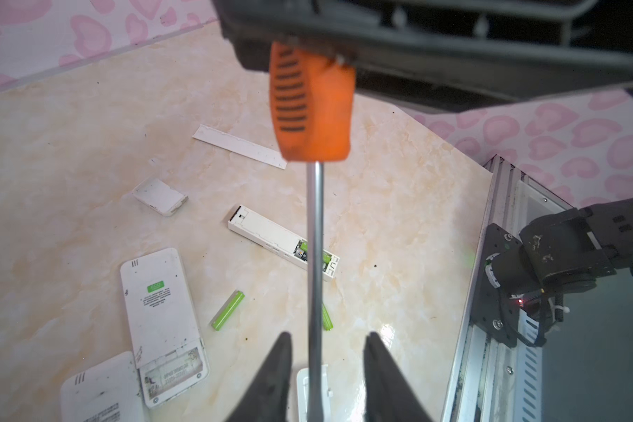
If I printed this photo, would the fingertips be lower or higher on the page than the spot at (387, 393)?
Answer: higher
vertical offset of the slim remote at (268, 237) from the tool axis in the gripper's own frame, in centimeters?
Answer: down: 7.9 cm
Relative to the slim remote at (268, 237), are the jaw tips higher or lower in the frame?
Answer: lower
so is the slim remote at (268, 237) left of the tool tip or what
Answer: yes
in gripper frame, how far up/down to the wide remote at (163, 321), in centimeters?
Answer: down: 11.4 cm
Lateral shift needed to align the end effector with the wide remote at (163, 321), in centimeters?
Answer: left: 16.5 cm
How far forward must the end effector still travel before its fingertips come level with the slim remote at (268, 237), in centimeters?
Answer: 19.9 cm
